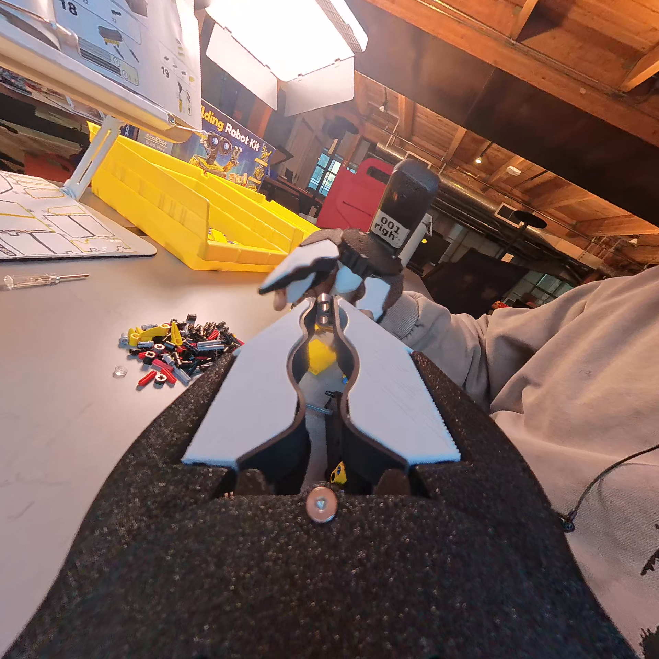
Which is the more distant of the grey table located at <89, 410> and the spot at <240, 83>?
The spot at <240, 83>
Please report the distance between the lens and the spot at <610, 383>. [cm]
24.8cm
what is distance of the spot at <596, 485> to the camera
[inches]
7.9in
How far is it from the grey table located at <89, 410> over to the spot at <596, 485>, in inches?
13.7in
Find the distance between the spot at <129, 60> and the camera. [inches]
10.8in
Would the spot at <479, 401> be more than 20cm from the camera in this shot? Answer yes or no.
Yes
